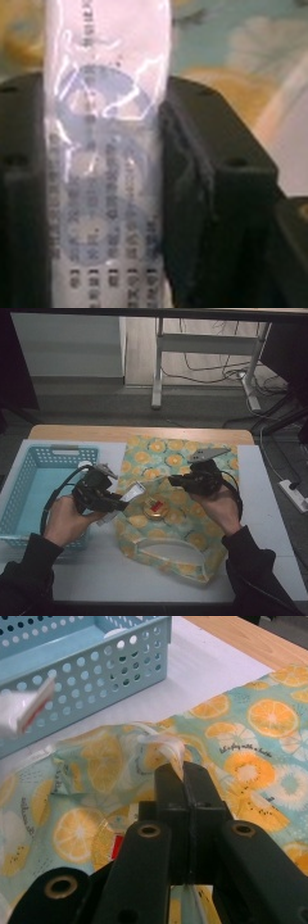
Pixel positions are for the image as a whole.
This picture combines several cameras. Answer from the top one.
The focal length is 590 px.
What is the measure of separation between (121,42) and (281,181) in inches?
6.42

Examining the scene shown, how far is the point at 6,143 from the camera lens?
8.4 cm

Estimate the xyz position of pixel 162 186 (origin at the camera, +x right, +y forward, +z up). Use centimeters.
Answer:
(0.1, 9.5, -0.5)

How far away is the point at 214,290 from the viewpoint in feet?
0.28

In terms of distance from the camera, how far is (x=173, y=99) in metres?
0.10

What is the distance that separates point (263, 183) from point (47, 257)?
0.03 meters

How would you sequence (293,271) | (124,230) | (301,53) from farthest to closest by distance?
(301,53)
(124,230)
(293,271)

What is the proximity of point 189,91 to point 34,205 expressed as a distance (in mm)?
35

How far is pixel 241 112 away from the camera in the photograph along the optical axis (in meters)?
0.24

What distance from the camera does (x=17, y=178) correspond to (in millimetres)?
77

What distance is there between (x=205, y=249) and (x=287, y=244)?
12mm

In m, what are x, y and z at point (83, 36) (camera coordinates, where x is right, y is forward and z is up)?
(-0.011, 0.088, 0.017)

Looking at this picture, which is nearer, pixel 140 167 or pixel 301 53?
pixel 140 167

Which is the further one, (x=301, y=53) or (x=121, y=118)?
(x=301, y=53)

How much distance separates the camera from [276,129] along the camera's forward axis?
246mm

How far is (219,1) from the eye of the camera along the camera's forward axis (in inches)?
10.17

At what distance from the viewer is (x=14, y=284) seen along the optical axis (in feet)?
0.26
